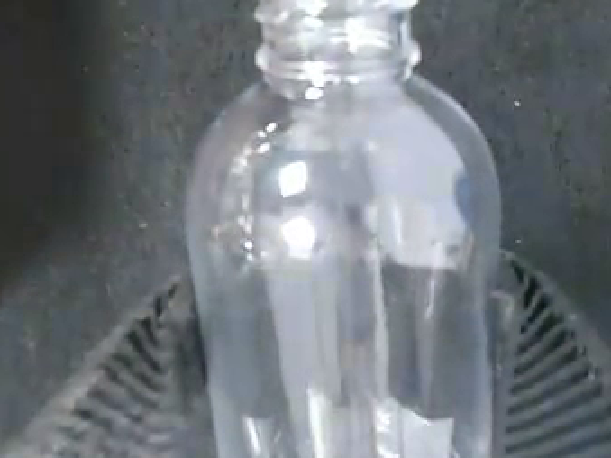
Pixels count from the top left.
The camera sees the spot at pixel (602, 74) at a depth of 16.6 centimeters.
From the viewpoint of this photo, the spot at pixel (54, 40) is 17.5 centimeters away.
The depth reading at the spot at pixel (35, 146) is 17.3 centimeters.
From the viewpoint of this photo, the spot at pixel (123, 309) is 16.8 centimeters away.
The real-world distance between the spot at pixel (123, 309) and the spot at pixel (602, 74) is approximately 10.9 centimeters.
